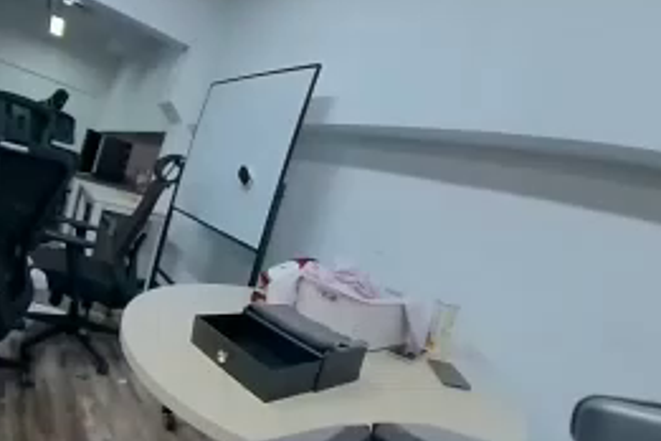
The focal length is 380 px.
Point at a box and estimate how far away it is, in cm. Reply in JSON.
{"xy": [277, 353], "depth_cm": 72.8}
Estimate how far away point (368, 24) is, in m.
1.702
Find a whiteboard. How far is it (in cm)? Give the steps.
Position in the image: (249, 120)
Edges: (213, 229), (266, 73)
Span in pixels = sqrt((266 - 213)^2 + (229 - 73)^2) = 165 px
Actual span ≈ 88.1 cm
Depth = focal length * actual span / span in pixels = 380 * 88.1 / 165 = 202.9 cm
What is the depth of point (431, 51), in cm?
140.5
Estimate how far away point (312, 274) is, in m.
1.048
